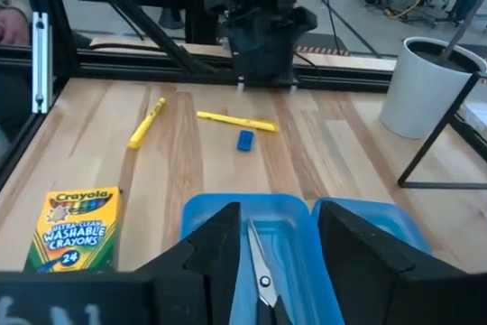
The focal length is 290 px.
Q: Based on the wrist camera image, which vertical direction must the end effector shift to point directly at the scissors?
Options: up | down
down
What distance lies between the tiny blue eraser and the tips of the gripper?
Options: 134.0 cm | 35.7 cm | 18.4 cm | 69.2 cm
35.7 cm
Moving forward 23 cm along where it's aimed, does the hand stay short of the scissors?
Options: Yes | No
No
